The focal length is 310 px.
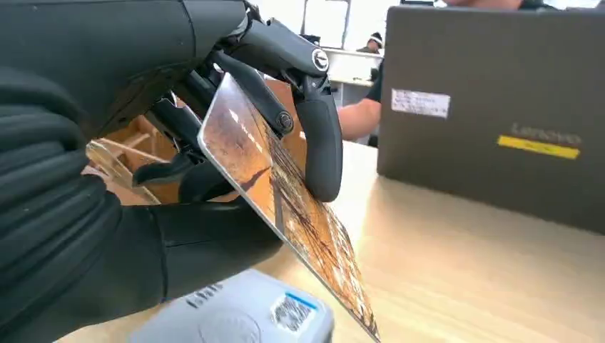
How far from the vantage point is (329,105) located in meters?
0.139

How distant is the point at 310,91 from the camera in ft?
0.445

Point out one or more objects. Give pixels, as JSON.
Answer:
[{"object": "sensor", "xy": [236, 314]}, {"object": "card", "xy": [285, 208]}]

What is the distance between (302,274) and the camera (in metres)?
0.253
